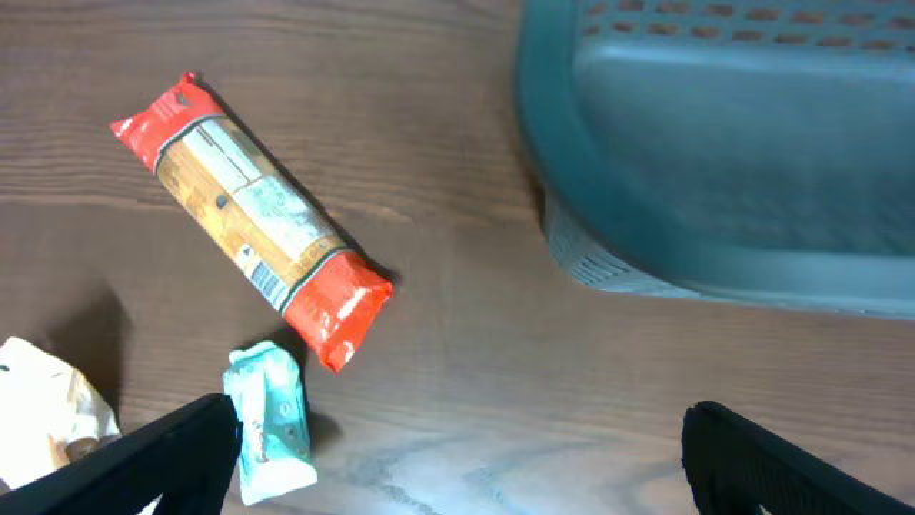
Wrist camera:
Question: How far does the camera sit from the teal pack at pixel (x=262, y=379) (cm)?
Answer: 35.6 centimetres

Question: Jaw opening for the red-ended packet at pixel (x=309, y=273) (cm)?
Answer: 7.9 centimetres

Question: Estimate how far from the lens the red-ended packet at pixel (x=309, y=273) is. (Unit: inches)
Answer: 14.8 inches

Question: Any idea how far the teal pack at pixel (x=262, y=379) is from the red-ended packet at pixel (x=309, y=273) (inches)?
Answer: 3.5 inches

